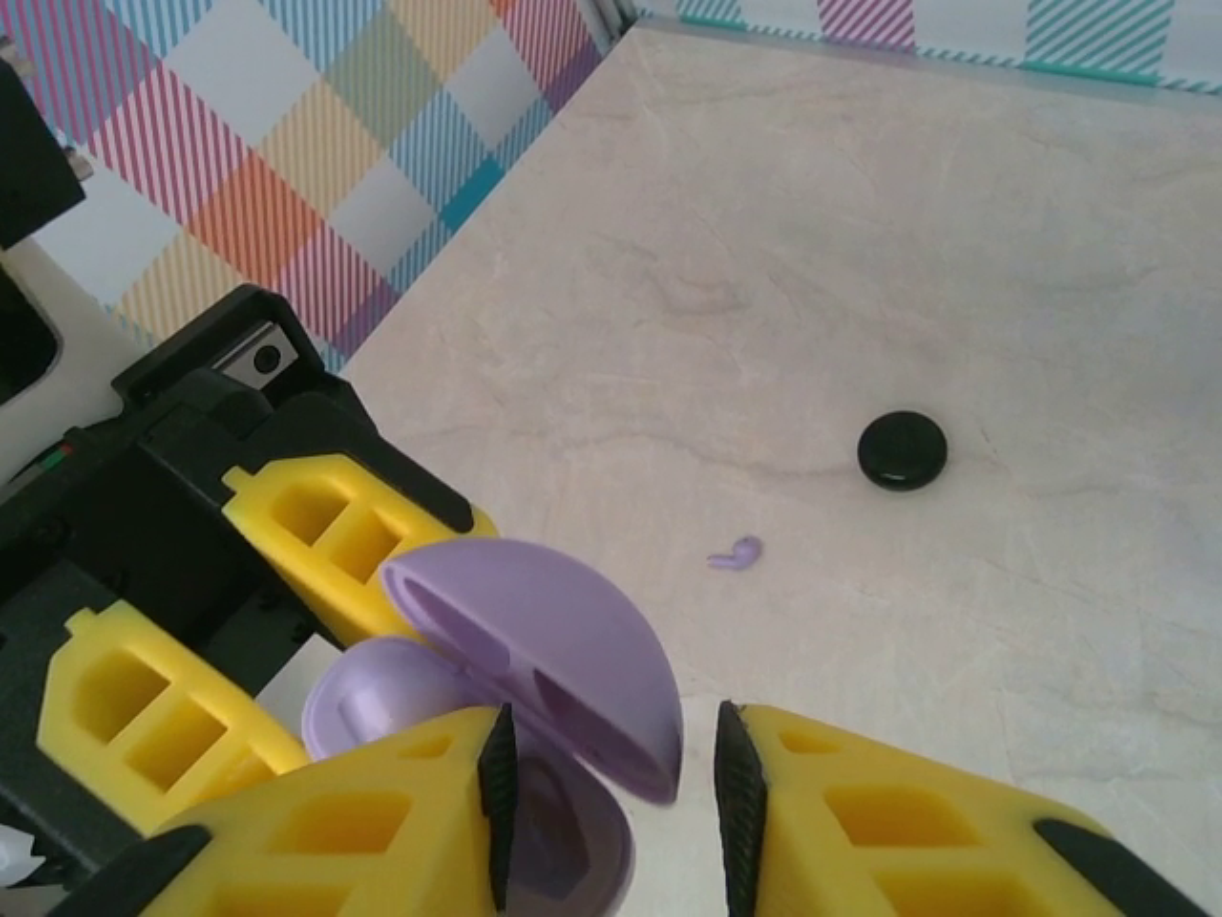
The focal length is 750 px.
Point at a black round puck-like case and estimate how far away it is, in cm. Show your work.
Position in the image: (902, 453)
Opposite edges: (858, 450), (948, 450)
Size in pixels = 948 − 858 = 90 px
Real size ≈ 4.9 cm
Depth = focal length × real size / size in pixels = 750 × 4.9 / 90 = 40.8 cm
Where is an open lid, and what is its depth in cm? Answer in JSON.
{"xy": [556, 640], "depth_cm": 8.7}
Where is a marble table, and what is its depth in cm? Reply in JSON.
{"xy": [917, 230], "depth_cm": 51.3}
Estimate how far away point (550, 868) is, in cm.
8.9
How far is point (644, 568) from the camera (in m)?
0.486
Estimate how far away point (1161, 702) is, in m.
0.345
